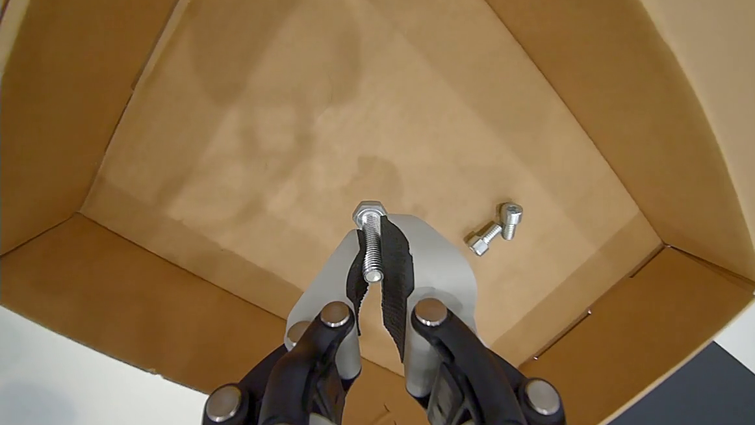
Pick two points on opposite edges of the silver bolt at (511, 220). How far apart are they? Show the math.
True size ≈ 2.2 cm
Opposite edges: (511, 203), (511, 239)
Apparent size = 239 - 203 = 36 px
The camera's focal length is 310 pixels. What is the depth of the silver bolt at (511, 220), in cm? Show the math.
Distance from the camera = focal length * true size / apparent size = 310 * 2.2 / 36 = 18.9 cm
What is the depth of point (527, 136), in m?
0.169
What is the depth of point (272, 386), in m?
0.069
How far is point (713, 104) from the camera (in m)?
0.108
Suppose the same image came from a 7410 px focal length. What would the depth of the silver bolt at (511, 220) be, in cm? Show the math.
Distance from the camera = focal length * true size / apparent size = 7410 * 2.2 / 36 = 452.8 cm
